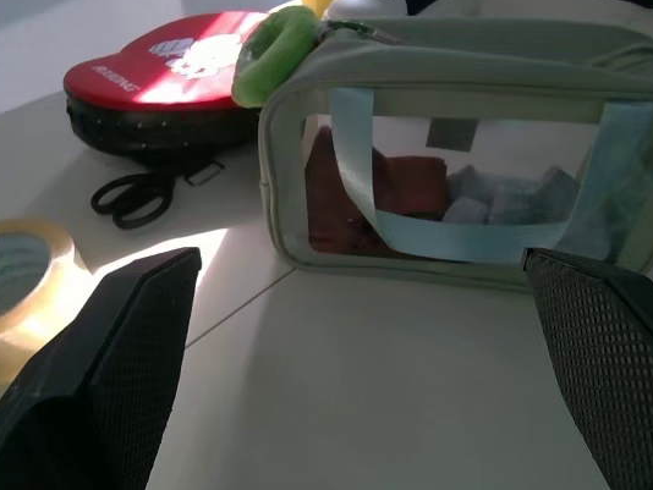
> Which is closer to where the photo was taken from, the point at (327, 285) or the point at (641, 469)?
The point at (641, 469).
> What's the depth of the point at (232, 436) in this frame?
26.7 cm.
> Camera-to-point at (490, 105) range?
25.0 cm.
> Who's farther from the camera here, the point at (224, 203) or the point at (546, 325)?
The point at (224, 203).
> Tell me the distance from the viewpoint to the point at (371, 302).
33.3 cm.
